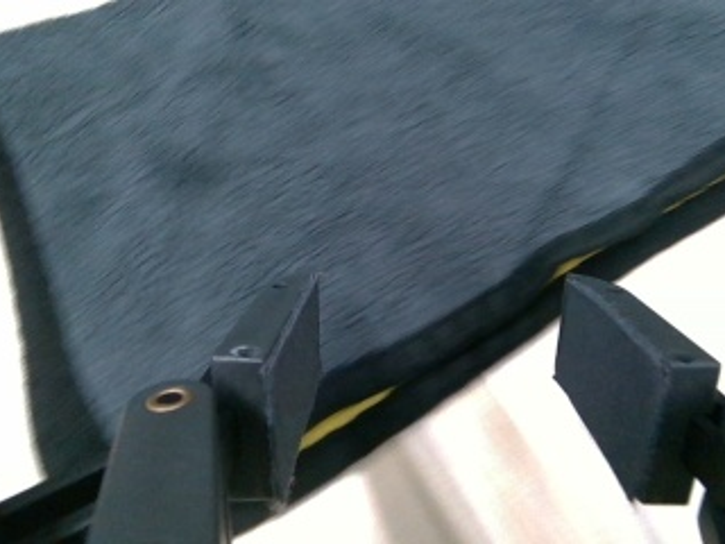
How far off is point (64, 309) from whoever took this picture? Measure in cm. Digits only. 14.9
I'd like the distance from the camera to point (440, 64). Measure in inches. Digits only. 7.1
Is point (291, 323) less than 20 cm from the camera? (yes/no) yes
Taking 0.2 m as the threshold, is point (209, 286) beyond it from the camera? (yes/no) no
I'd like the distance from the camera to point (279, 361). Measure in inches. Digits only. 3.0
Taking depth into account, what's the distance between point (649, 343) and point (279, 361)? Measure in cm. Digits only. 5.5
